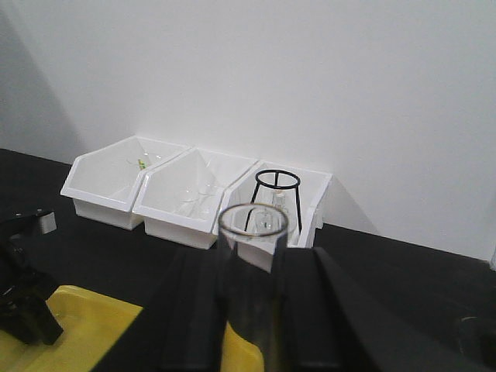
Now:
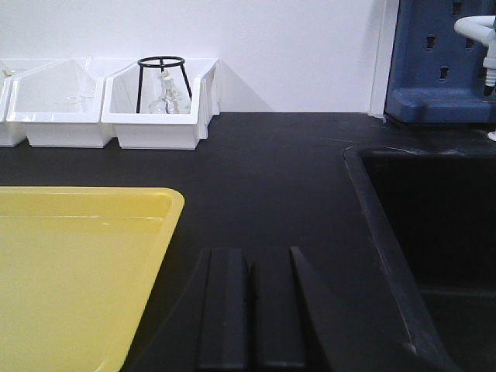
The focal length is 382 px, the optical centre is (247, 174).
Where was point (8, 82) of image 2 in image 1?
[140, 176]
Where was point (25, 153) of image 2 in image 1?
[140, 242]
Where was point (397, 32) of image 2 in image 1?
out of view
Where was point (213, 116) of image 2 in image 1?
[316, 230]
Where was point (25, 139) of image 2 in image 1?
[142, 223]
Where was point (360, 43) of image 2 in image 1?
[493, 191]
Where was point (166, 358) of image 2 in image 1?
on the gripper
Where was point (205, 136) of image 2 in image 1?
hidden
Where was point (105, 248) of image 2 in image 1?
out of view
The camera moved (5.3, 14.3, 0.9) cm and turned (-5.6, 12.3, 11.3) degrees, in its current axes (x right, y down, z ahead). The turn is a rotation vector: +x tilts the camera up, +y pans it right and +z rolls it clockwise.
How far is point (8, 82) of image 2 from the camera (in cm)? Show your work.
Same point in image 1: (140, 176)
Lens distortion: small
Corrected for the turn = (140, 176) rotated by (5.6, -12.3, -11.3) degrees = (44, 169)
Parallax in y = 169 − 82 = 87 px
Pixels from centre = 169 − 174 = -5 px
Depth = (focal length × move down − pixels from centre × move ahead) ÷ parallax = (382 × 14.3 − (-5) × 0.9) ÷ 87 = (5462.6 − (-4.5)) ÷ 87 = 5467.1 ÷ 87 = 62.8 cm
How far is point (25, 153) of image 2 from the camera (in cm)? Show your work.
Same point in image 1: (140, 242)
Lens distortion: small
Corrected for the turn = (140, 242) rotated by (5.6, -12.3, -11.3) degrees = (61, 238)
Parallax in y = 238 − 153 = 85 px
Pixels from centre = 238 − 174 = 64 px
Depth = (focal length × move down − pixels from centre × move ahead) ÷ parallax = (382 × 14.3 − 64 × 0.9) ÷ 85 = (5462.6 − 57.6) ÷ 85 = 5405 ÷ 85 = 63.6 cm
